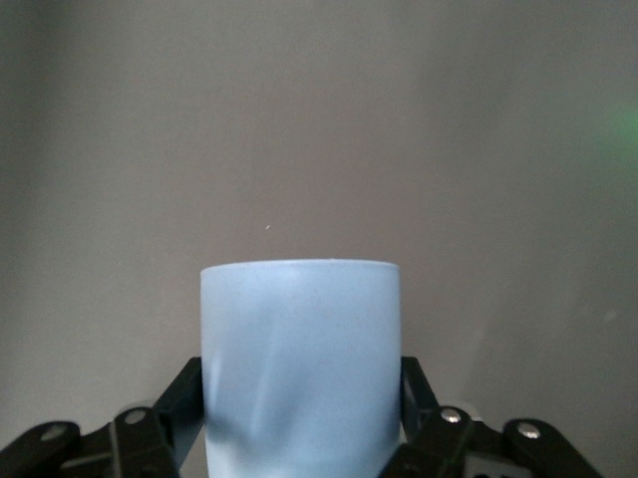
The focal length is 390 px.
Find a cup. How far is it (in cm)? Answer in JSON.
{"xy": [302, 334], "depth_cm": 10.6}
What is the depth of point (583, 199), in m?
0.535
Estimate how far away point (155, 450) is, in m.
0.093
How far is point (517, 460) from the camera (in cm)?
9.6
